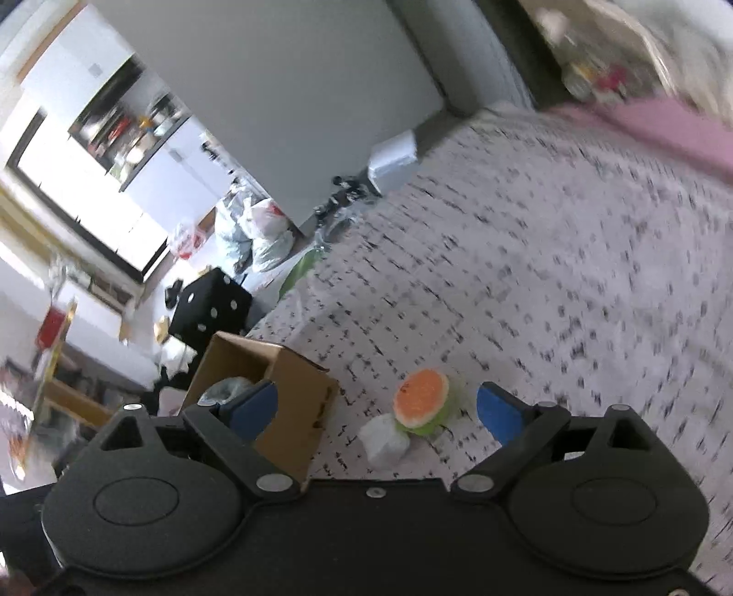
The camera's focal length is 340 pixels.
What's the z-distance of the cardboard box at 298,413 from the camera (millimetres)?

324 mm

What's the depth of the patterned bedspread at 550,275 in this frame (millimetres)?

301 mm

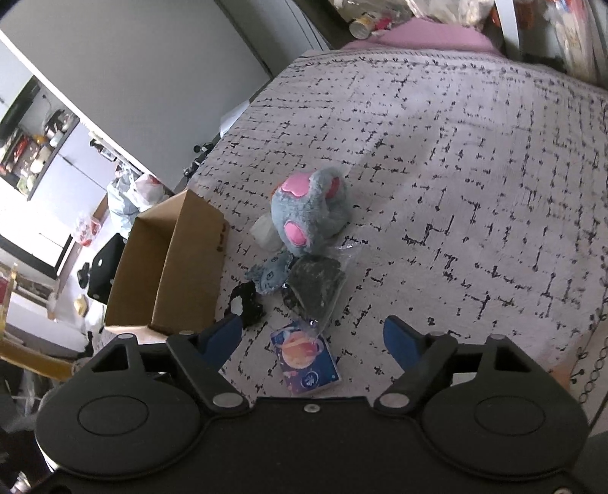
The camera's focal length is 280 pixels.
What's the z-distance of the black scrunchie at 247,304 from the camera (millimetres)?

315 mm

What's the depth of the empty open cardboard box at 167,266 in this frame (millimetres)?

302 mm

